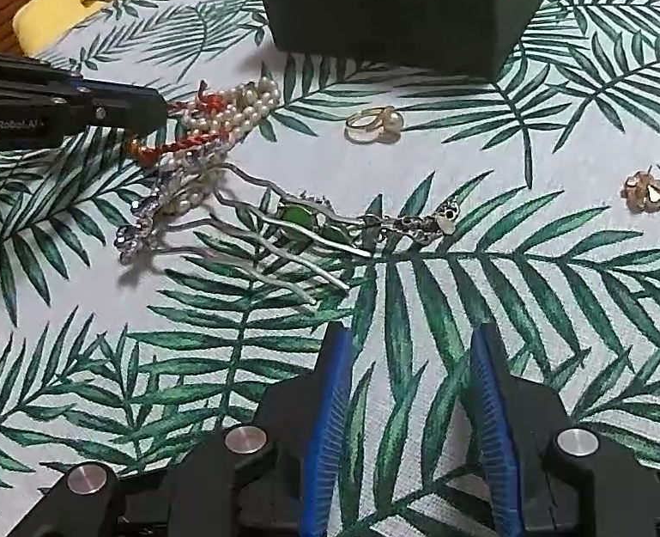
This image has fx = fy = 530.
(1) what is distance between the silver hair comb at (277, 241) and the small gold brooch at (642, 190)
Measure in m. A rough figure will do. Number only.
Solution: 0.13
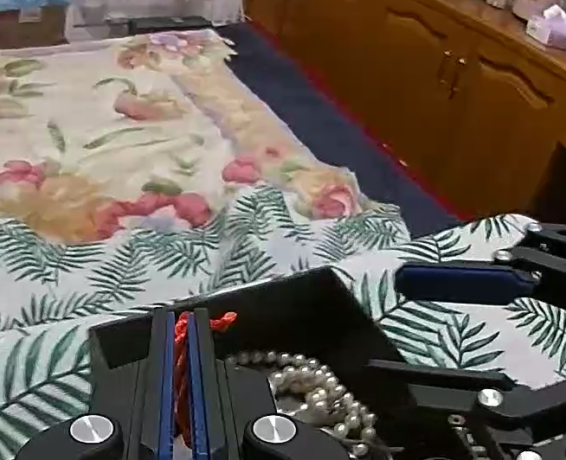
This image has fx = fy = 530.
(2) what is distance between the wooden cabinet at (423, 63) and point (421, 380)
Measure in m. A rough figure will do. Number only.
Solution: 1.52
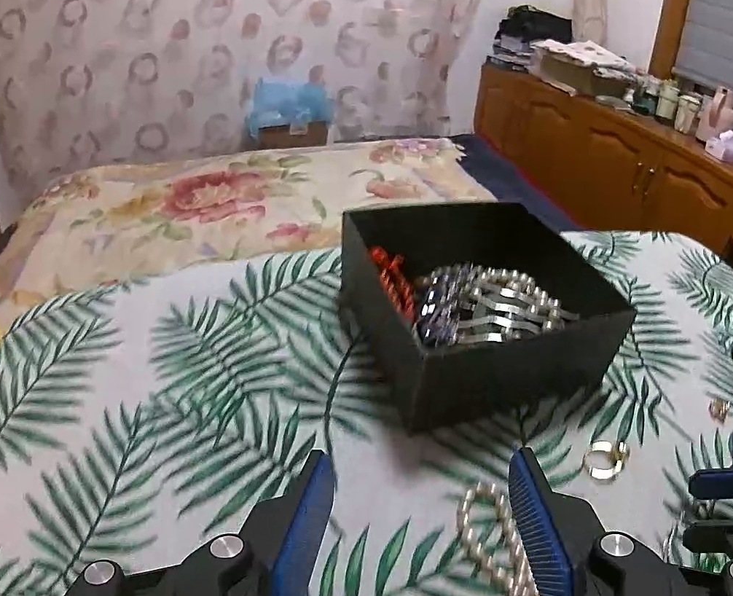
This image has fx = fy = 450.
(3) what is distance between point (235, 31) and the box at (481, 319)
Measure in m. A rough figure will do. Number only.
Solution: 1.96
